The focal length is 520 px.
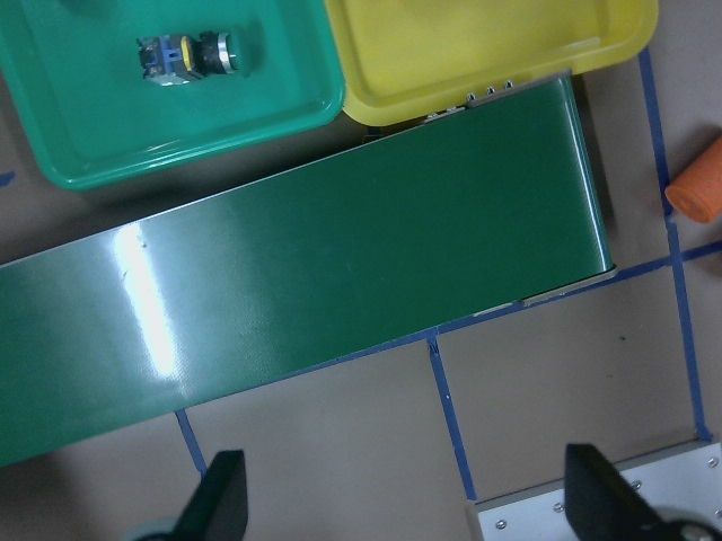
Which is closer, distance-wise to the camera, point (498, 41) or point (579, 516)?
point (579, 516)

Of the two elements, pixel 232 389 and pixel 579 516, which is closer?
pixel 579 516

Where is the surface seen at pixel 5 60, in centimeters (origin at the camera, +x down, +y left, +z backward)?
(-16.1, 27.3, -39.7)

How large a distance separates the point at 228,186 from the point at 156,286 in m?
0.11

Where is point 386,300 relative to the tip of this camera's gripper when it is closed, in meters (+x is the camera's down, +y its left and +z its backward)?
(-0.035, -0.006, -0.244)

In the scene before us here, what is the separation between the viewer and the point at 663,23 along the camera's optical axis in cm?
43.9

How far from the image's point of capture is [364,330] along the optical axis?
40.8 cm

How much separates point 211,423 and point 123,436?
0.08 meters

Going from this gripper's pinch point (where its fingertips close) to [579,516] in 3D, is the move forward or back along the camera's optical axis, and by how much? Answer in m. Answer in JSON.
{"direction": "back", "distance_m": 0.024}

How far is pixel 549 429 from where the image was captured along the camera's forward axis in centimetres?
51.7

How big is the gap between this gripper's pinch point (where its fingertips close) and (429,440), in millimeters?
372

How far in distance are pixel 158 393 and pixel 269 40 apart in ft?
0.97

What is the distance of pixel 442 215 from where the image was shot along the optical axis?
0.39 meters

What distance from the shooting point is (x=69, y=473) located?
500mm

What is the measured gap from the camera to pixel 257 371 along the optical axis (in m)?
0.41

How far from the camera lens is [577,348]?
0.50 meters

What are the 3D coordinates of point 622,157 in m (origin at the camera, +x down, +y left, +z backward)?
(-0.100, -0.228, -0.462)

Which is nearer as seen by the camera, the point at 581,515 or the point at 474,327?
the point at 581,515

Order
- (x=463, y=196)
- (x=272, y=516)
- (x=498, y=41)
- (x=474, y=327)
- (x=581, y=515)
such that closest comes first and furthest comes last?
1. (x=581, y=515)
2. (x=463, y=196)
3. (x=498, y=41)
4. (x=474, y=327)
5. (x=272, y=516)

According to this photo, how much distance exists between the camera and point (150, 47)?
0.39 meters

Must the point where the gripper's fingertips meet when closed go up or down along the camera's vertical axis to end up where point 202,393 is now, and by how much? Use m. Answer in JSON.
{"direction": "down", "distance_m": 0.040}

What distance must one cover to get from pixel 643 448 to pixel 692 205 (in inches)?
9.73

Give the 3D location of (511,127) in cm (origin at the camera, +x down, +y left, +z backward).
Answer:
(-10.4, -10.8, -38.3)

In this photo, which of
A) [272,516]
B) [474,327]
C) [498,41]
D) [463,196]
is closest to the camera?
[463,196]

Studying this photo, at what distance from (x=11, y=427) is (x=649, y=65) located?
600 millimetres

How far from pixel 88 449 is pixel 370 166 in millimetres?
378

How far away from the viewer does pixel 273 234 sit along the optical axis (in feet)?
1.28
